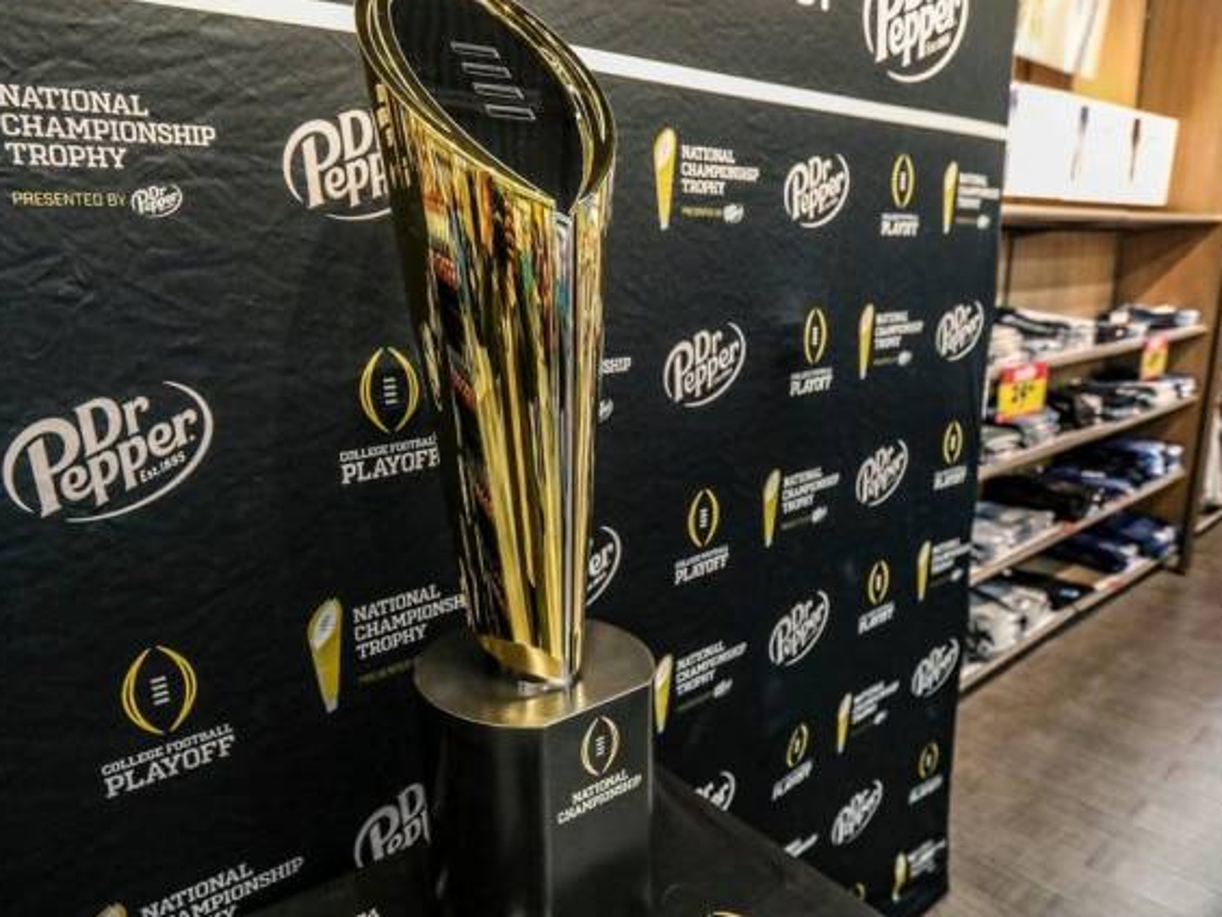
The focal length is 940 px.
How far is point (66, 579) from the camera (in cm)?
110.9
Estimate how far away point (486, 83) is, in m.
0.999
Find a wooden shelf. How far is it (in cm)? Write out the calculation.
Position in the image: (1077, 441)
Opposite edges: (978, 475), (1201, 397)
Apparent size = √((1201 - 978)² + (475 - 397)²) = 236 px
Real size ≈ 71.5 cm
Depth = focal length × real size / apparent size = 940 × 71.5 / 236 = 284.8 cm
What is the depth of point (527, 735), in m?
0.954
